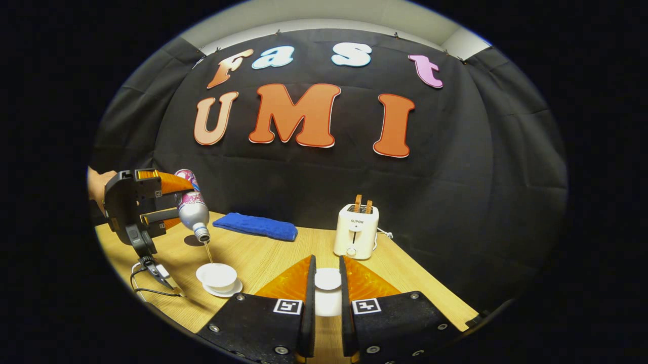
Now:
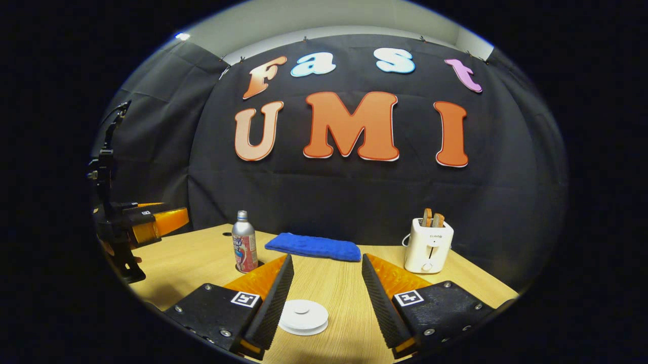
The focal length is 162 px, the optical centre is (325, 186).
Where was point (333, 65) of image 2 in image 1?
[290, 59]
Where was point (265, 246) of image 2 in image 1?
[213, 224]
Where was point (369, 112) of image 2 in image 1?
[311, 103]
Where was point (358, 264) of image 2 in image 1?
[290, 245]
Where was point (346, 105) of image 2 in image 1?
[291, 96]
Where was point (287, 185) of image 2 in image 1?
[234, 169]
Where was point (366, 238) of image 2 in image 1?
[304, 221]
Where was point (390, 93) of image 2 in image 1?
[335, 85]
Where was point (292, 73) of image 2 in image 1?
[253, 65]
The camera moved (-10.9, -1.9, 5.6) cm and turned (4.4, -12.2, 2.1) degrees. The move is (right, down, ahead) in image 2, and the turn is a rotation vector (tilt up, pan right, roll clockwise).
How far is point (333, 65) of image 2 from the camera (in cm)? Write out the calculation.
Match in image 1: (290, 59)
Lens distortion: too large to triangulate
Depth by eye ≈ 58.5 cm
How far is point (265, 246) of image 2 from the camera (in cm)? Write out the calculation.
Match in image 1: (213, 224)
Lens distortion: too large to triangulate
Depth by eye ≈ 54.8 cm
